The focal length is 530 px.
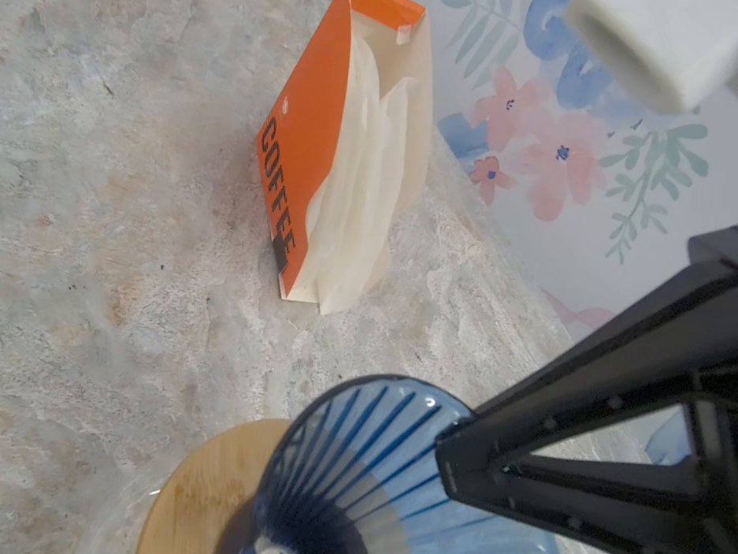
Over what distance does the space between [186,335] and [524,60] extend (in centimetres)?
42.4

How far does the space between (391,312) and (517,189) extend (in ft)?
0.83

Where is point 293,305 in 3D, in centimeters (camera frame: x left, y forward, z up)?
(5.4, 35.8, -1.9)

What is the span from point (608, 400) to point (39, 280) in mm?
258

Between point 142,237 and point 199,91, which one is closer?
point 142,237

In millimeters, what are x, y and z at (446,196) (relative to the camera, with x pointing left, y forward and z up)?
(-64, 522, 67)

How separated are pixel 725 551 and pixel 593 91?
471mm

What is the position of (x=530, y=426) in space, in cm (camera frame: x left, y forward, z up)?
(-3.8, 14.2, -3.5)

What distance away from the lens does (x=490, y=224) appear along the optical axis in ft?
1.81

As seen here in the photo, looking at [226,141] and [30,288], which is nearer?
[30,288]

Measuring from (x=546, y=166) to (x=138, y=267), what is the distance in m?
0.43

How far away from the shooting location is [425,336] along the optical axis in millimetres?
431

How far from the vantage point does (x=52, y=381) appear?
238 mm

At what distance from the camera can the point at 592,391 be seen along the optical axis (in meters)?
0.13

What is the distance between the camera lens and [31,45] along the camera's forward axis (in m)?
0.30

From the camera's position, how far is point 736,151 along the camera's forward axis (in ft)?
1.65

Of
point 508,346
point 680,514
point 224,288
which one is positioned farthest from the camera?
point 508,346

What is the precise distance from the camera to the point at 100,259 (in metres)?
0.28

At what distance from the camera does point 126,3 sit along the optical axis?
1.201 ft

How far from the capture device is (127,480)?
0.24 m

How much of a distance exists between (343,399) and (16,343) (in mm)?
192

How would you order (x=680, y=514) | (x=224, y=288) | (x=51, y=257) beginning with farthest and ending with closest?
(x=224, y=288) → (x=51, y=257) → (x=680, y=514)

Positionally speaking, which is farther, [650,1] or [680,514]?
[680,514]
